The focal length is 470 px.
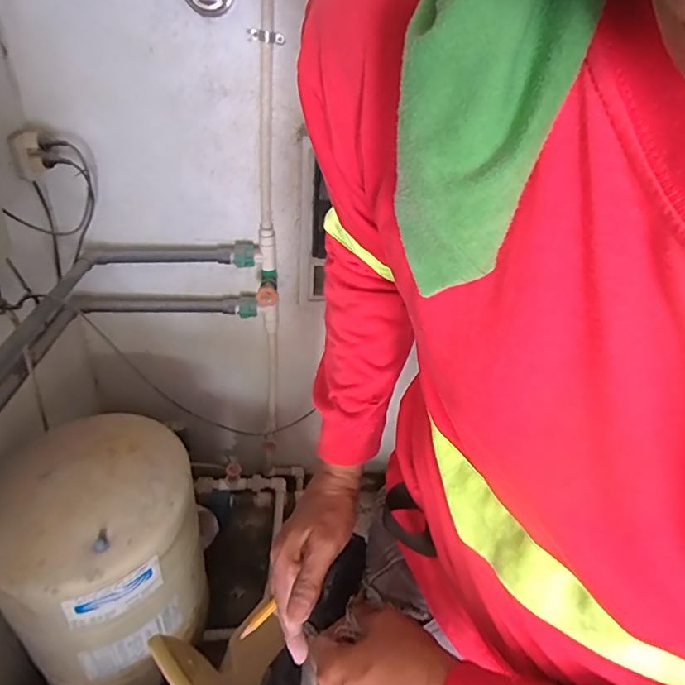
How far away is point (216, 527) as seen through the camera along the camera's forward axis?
1.549 m

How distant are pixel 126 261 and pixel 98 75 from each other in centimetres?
44.5

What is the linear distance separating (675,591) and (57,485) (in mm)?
1013

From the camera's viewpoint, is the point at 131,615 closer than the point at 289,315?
Yes

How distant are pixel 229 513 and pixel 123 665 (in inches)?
20.14

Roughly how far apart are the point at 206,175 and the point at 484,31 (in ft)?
3.833

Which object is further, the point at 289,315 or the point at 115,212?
the point at 289,315

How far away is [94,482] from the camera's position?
0.955 m

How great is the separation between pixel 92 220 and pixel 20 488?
60.7 centimetres

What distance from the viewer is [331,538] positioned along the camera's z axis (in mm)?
409

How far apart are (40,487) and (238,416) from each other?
67.8 centimetres

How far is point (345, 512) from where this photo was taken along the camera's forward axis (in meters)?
0.426

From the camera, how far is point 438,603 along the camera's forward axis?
41.0 cm

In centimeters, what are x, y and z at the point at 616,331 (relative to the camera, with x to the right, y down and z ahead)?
(9.4, -0.4, 15.9)

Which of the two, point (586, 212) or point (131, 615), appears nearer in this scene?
point (586, 212)

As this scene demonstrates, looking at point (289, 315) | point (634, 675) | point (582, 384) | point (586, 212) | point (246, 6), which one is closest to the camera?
point (586, 212)

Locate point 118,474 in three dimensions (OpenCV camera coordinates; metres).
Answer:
(-0.435, 0.252, 0.974)

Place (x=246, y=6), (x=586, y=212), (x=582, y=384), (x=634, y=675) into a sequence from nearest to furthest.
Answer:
(x=586, y=212) < (x=582, y=384) < (x=634, y=675) < (x=246, y=6)

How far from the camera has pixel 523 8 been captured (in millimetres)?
113

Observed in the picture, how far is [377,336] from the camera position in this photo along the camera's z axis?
16.95 inches

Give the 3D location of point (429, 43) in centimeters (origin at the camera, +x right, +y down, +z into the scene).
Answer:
(2.5, -8.5, 12.4)

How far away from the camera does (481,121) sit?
0.435 feet

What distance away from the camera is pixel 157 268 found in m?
1.272
